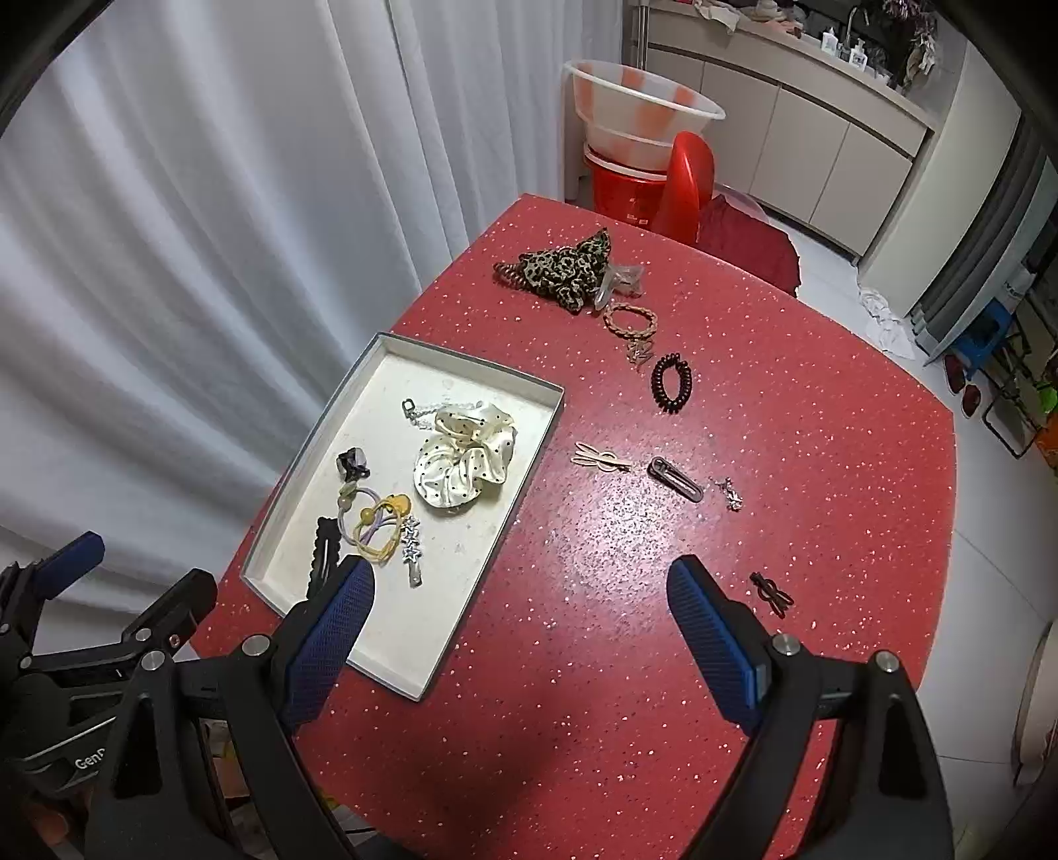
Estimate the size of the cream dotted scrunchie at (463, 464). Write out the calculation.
Real span: about 8.7 cm
Edges: (450, 507), (479, 402)
Span in the image = sqrt((479 - 450)^2 + (507 - 402)^2) = 109 px
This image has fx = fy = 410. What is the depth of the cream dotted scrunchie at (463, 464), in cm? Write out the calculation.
Depth = focal length * real span / span in the image = 410 * 8.7 / 109 = 32.7 cm
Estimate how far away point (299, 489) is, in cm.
36.3
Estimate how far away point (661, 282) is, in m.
0.443
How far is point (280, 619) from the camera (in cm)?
32.2
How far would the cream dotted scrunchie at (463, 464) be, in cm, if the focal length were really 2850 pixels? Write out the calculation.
Depth = focal length * real span / span in the image = 2850 * 8.7 / 109 = 227.5 cm
